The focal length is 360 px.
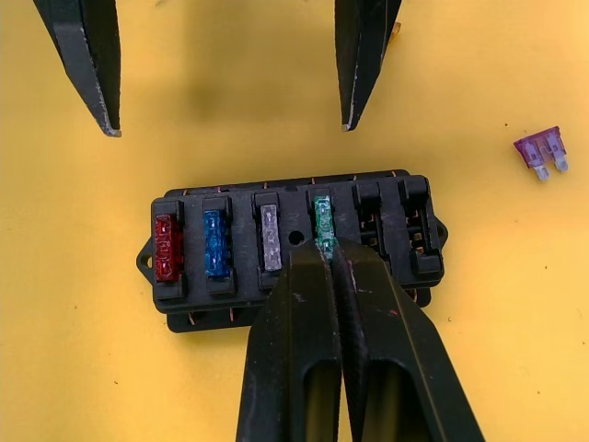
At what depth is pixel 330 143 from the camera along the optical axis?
0.478 feet

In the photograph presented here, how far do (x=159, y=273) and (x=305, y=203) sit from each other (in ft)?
0.16

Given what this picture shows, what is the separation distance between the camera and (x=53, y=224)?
0.442 feet

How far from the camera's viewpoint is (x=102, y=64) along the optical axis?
100 mm

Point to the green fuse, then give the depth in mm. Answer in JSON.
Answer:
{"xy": [321, 218], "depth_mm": 108}

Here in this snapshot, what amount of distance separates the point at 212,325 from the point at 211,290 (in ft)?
0.08

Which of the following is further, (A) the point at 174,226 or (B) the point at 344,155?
(B) the point at 344,155

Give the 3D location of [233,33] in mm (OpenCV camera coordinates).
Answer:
(-26, -81, 155)

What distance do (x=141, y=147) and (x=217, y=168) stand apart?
0.03 metres

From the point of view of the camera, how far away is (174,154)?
0.14 meters

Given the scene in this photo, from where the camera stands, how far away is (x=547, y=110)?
15.1 centimetres

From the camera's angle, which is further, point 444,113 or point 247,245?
point 444,113

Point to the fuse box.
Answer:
(290,249)

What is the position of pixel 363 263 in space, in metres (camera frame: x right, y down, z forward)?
(0.016, 0.010, 0.083)

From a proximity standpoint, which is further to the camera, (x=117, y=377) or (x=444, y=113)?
(x=444, y=113)

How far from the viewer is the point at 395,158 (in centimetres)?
14.5

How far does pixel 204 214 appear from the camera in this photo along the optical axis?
0.353ft

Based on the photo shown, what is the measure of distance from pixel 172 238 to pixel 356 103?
70mm

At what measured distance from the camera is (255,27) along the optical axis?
0.514ft
